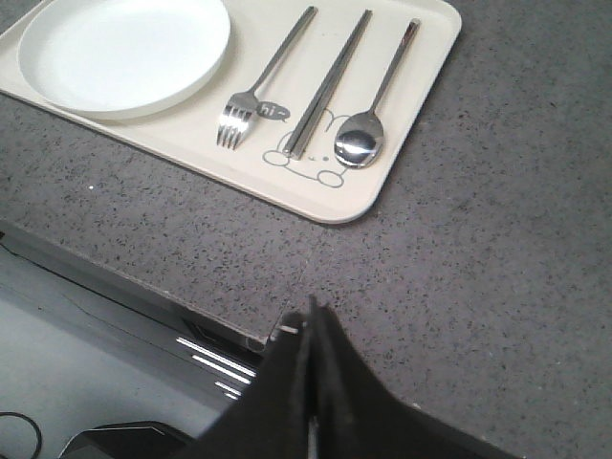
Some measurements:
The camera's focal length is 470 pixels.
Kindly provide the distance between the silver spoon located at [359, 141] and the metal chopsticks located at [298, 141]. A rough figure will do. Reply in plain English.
approx 5 cm
